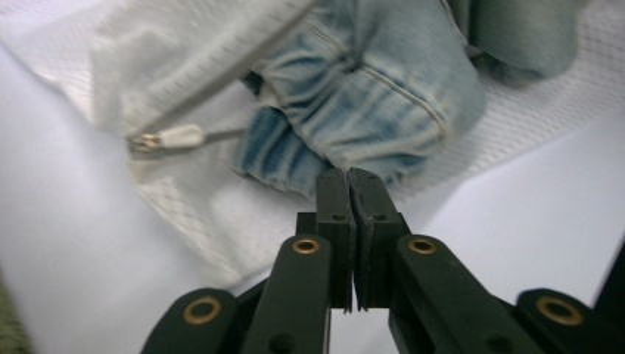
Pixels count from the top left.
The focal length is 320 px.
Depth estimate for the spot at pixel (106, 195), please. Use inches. About 7 inches.
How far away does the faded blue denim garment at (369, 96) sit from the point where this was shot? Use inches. I'd estimate 5 inches.
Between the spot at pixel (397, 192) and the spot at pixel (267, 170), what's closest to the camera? The spot at pixel (267, 170) is nearer the lens.
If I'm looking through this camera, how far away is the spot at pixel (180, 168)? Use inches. Maybe 7 inches.
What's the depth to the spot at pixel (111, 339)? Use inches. 6 inches.
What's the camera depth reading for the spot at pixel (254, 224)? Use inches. It's about 7 inches away.
